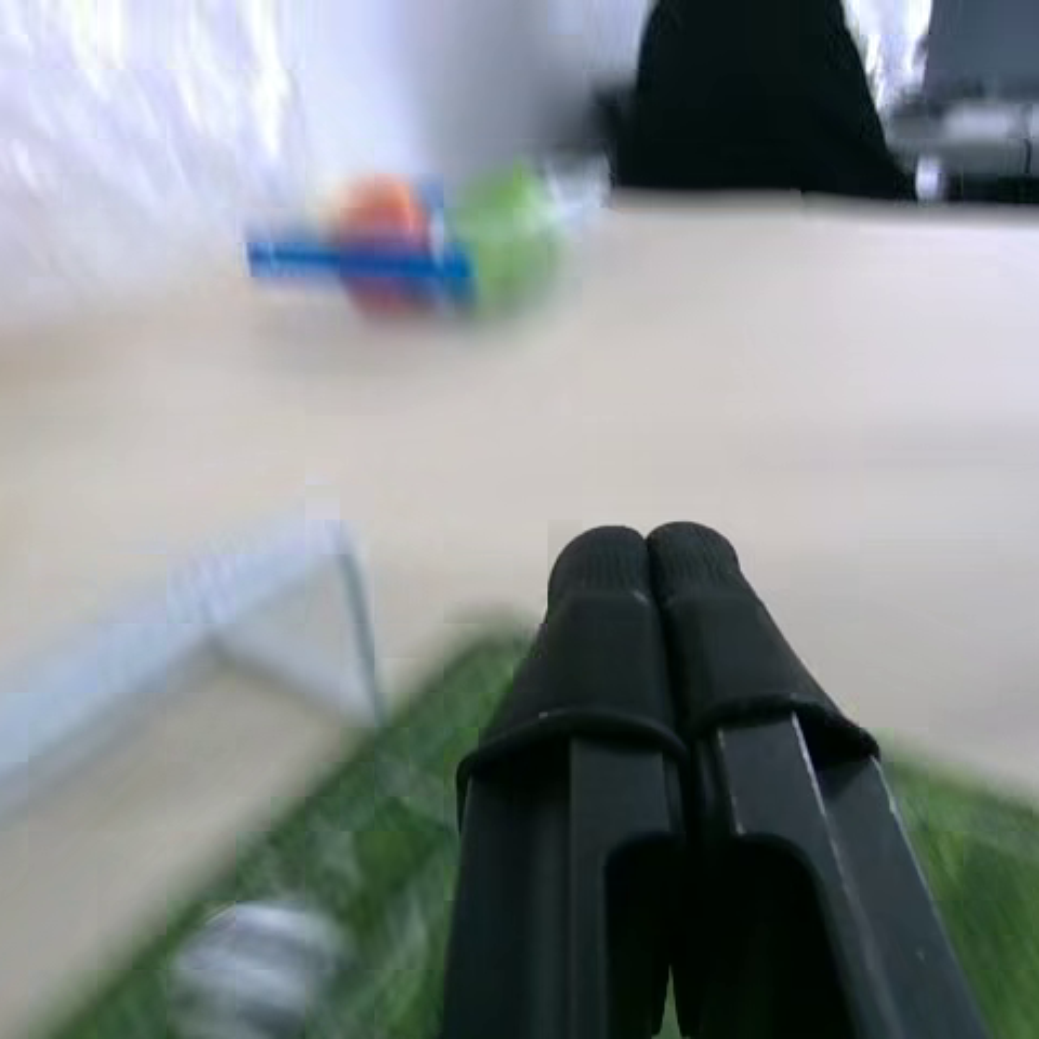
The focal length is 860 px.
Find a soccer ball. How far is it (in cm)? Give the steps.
Location: (260, 957)
Endpoints: (169, 968), (340, 968)
Apparent size = 340 - 169 = 171 px
Actual size ≈ 3.2 cm
Depth = focal length × actual size / apparent size = 860 × 3.2 / 171 = 16.1 cm
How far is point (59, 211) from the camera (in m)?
0.514
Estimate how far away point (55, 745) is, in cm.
20.4
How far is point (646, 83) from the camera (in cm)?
92.6
